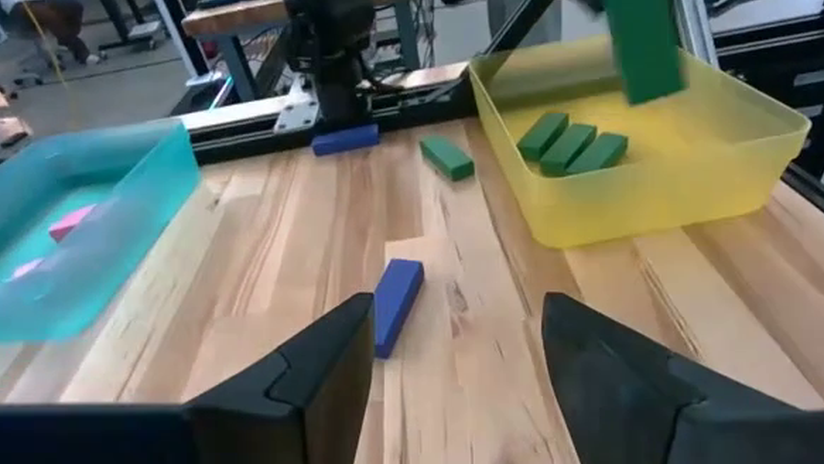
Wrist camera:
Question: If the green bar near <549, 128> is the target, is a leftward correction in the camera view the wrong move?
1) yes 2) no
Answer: 1

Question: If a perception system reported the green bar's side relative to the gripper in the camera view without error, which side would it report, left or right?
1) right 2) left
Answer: 1

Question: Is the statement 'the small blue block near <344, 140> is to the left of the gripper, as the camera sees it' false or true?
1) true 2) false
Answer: 1

